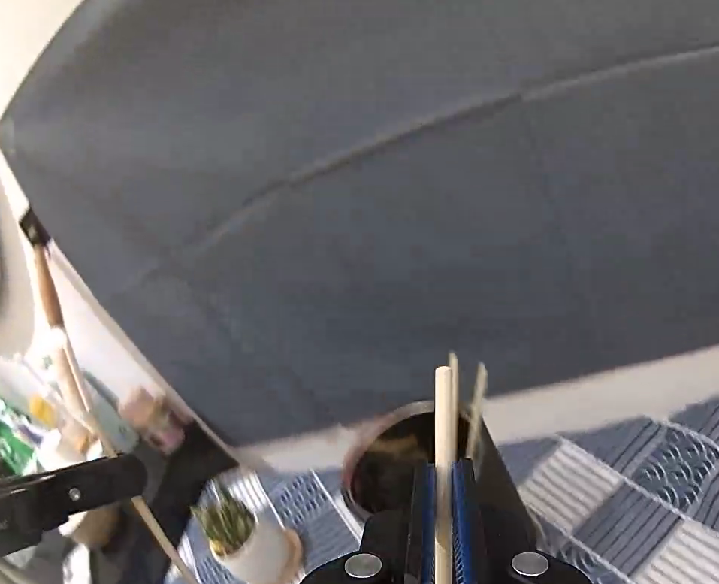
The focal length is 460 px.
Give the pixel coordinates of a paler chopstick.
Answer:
[444, 402]

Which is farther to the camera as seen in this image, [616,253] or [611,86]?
[616,253]

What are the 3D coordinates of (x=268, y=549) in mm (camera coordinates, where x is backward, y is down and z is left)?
(-416, 257, 102)

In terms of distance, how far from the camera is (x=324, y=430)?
2.000 feet

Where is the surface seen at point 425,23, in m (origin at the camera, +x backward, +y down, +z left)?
(-0.303, -0.203, -0.040)

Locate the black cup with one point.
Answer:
(499,462)

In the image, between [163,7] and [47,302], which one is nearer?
[163,7]

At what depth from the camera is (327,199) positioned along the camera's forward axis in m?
0.407

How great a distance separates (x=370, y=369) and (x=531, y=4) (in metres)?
0.400

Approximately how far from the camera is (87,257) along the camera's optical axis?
1.777ft

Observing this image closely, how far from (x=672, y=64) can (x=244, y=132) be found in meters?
0.354

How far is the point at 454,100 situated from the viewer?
1.082 ft

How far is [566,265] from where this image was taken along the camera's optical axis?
0.381 m

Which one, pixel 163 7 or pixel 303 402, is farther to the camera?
pixel 303 402

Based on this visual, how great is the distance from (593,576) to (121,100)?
2.015ft

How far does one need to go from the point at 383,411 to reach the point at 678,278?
1.210 ft

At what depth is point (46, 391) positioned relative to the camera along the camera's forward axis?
706mm

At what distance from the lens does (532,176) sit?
34.5 centimetres

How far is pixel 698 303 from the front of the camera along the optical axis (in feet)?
1.175
